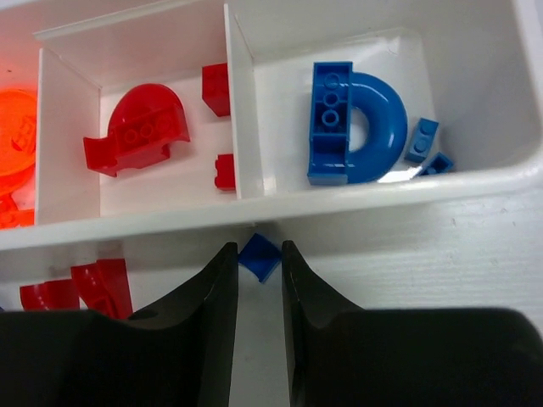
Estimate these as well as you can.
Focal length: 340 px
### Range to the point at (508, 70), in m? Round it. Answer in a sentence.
From where the picture was taken, the point at (508, 70) is about 0.09 metres away.

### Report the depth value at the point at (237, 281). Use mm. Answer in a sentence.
The camera sees the point at (237, 281) at a depth of 139 millimetres.

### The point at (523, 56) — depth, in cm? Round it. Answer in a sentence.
Seen from the camera, the point at (523, 56) lies at a depth of 9 centimetres.

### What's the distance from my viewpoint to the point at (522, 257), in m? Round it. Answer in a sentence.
The estimated depth of the point at (522, 257) from the camera is 0.13 metres.

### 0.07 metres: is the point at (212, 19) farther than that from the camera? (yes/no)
Yes

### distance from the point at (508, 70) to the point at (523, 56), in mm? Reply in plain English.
Straight-line distance, the point at (508, 70) to the point at (523, 56): 6 millimetres.

